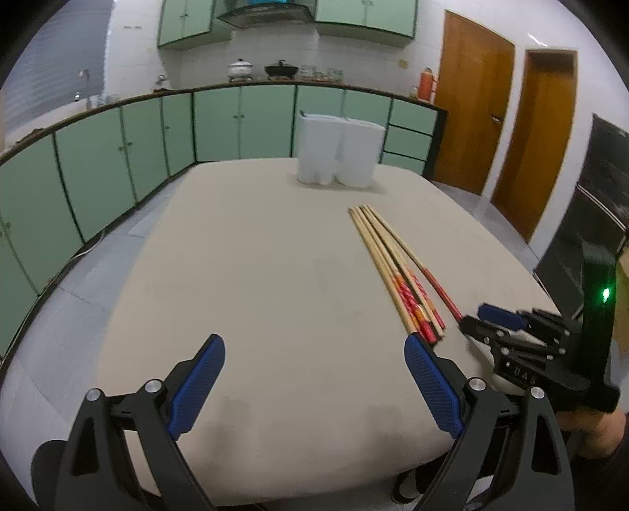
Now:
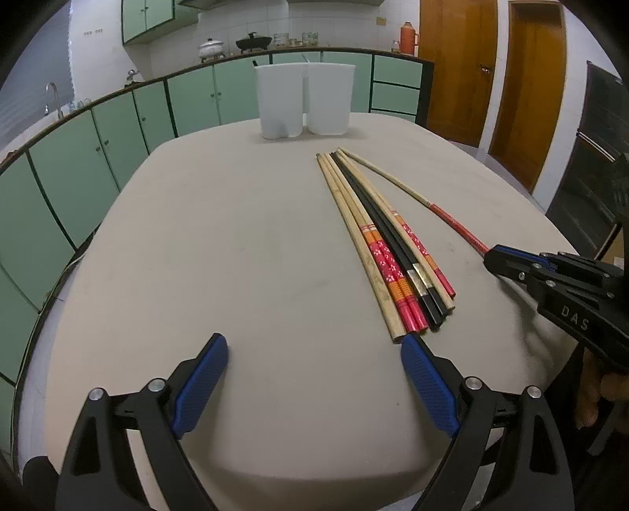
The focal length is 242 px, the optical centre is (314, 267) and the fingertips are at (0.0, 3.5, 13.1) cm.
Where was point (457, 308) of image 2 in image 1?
[445, 337]
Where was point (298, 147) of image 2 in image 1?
[331, 197]
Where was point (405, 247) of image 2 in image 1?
[415, 292]
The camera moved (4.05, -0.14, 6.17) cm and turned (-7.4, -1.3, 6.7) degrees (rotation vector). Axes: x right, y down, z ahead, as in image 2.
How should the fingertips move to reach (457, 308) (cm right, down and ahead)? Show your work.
Match in image 1: (445, 337)
Lens distortion: too large to triangulate
Depth ≈ 13.4 cm
Right of the camera ≈ 9.2 cm
Down from the camera ≈ 2.6 cm
From the fingertips = (right, down, depth) − fingertips = (9.2, 2.6, 13.4) − (0.0, 3.5, 13.1) = (9.2, -0.9, 0.3) cm
Would the fingertips close on that exact spot? no
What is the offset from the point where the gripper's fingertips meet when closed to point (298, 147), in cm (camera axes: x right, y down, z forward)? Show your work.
Match in image 1: (331, 197)
Lens distortion: small
Corrected for the turn = (331, 197) rotated by (7.4, 1.3, -6.7) degrees = (327, 160)
Shift in x = 327 − 298 = 29 px
Pixels from centre = 327 − 314 = 13 px
Depth = (focal length × move right − pixels from centre × move ahead) ÷ shift = (242 × 4.05 − 13 × 6.17) ÷ 29 = (980.1 − 80.21) ÷ 29 = 899.89 ÷ 29 = 31.0 cm
Right of the camera ≈ -2.1 cm
Down from the camera ≈ -16.9 cm
From the fingertips = (right, down, depth) − fingertips = (-2.1, -16.9, 31.0) − (0.0, 3.5, 13.1) = (-2.1, -20.4, 17.9) cm
Would the fingertips close on that exact spot? no
